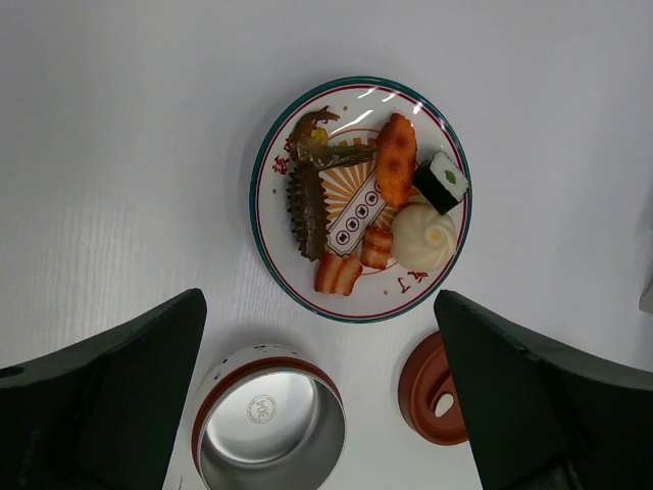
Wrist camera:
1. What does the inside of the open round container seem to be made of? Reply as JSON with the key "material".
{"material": "metal"}
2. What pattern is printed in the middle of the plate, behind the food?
Orange sunburst rays
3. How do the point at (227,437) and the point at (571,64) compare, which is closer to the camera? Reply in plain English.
Of the two, the point at (227,437) and the point at (571,64), the one nearest the camera is the point at (227,437).
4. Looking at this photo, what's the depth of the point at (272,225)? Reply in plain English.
Seen from the camera, the point at (272,225) lies at a depth of 30.9 centimeters.
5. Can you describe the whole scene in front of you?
A round plate with a green rim holds several food items, including a sushi-like roll and a cream-coloured swirled bun, on a white surface. Below it are an open round container with a shiny interior and a reddish-brown lid. Two dark gripper fingers reach in from the lower left and right.
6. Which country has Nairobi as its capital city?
Nairobi is the capital city of Kenya.
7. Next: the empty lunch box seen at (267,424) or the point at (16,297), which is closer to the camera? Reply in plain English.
Weighing the empty lunch box seen at (267,424) against the point at (16,297) for camera distance, the nearer is the point at (16,297).
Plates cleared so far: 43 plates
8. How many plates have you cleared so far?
I have cleared 43 plates so far.
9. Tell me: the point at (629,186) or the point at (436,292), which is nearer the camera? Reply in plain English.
Of the point at (629,186) and the point at (436,292), nearest the camera position is the point at (436,292).
